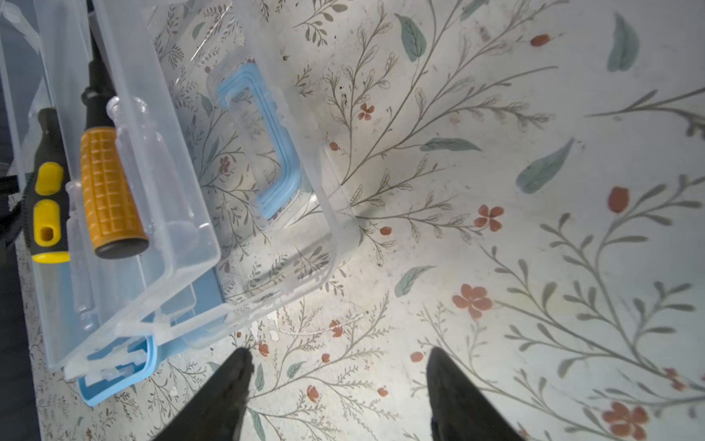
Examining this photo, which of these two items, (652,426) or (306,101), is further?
(306,101)

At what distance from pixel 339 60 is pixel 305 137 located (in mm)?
59

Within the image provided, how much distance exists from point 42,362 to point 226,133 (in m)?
0.655

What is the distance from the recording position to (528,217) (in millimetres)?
149

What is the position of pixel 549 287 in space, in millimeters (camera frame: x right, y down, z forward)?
(102, 32, 147)

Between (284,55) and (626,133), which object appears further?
(284,55)

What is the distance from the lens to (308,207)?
213 mm

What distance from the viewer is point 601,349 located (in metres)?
0.139

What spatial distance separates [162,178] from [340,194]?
0.398 ft

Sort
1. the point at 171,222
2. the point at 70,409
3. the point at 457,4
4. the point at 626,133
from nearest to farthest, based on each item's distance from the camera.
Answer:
1. the point at 171,222
2. the point at 626,133
3. the point at 457,4
4. the point at 70,409

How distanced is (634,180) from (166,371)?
434 millimetres

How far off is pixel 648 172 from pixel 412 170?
108mm

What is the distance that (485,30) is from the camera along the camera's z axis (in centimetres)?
15.4

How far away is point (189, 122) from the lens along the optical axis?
0.277 meters

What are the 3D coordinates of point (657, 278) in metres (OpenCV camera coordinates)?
(0.137, 0.024, 0.129)

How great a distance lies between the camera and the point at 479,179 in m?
0.159

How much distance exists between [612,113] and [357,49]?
0.149 meters

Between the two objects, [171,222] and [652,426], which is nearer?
[171,222]

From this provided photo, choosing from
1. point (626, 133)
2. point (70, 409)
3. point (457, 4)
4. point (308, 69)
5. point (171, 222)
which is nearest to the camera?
point (171, 222)

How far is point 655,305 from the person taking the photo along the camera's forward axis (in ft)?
0.426

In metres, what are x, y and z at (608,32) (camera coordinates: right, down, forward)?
(0.123, -0.085, 0.132)

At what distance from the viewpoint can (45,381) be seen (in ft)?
1.649

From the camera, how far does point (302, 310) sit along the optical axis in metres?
0.219
